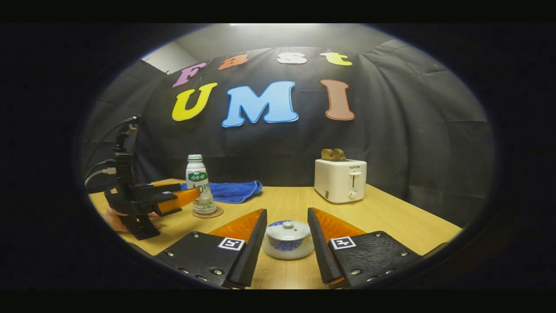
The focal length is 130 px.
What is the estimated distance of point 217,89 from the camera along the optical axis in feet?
1.794

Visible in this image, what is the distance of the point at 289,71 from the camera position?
0.519 metres

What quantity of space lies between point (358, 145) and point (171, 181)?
43.02 inches

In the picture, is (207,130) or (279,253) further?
(207,130)

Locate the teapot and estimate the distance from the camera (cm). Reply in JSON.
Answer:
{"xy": [287, 240], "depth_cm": 15.1}

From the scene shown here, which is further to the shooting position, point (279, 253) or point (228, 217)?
point (228, 217)

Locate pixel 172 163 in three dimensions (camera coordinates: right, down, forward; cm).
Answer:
(-67.6, -2.7, 62.1)

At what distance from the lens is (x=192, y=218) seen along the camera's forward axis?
275 millimetres

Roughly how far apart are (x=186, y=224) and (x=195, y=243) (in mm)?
270

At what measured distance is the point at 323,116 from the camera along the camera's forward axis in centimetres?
54.9

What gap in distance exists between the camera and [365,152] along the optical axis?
1.822 feet

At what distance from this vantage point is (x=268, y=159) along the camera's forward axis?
602 mm

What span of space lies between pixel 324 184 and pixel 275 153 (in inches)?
10.53

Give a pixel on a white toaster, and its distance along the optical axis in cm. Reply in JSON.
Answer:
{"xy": [341, 180], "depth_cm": 37.2}

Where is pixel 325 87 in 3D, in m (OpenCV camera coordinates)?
(0.245, -0.467, 0.521)

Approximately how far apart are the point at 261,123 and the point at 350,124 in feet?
1.430

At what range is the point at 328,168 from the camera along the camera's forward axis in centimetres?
42.2

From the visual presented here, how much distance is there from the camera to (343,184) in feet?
1.216

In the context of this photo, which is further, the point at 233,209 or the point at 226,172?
the point at 226,172
